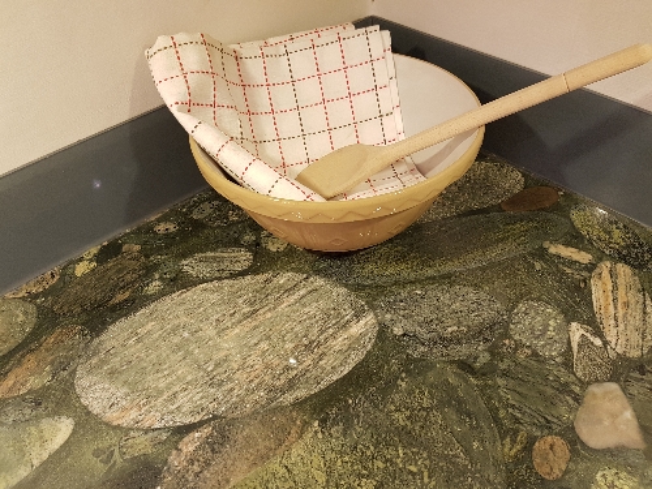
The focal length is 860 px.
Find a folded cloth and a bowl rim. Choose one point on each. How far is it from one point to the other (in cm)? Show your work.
Folded cloth: pixel (284, 102), depth ≈ 92.5 cm
Bowl rim: pixel (335, 206), depth ≈ 74.6 cm
Gap in the image plane ≈ 13.2 cm
Depth gap = 92.5 - 74.6 = 17.9 cm
Distance = √(gap in the image plane² + depth gap²) = √(13.2² + 17.9²) = 22.2 cm
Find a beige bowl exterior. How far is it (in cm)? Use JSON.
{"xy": [357, 211], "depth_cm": 75.1}
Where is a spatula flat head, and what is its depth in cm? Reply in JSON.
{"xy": [338, 170], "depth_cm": 85.9}
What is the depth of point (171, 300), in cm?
85.1
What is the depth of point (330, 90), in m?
0.93
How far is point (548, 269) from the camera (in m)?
0.85
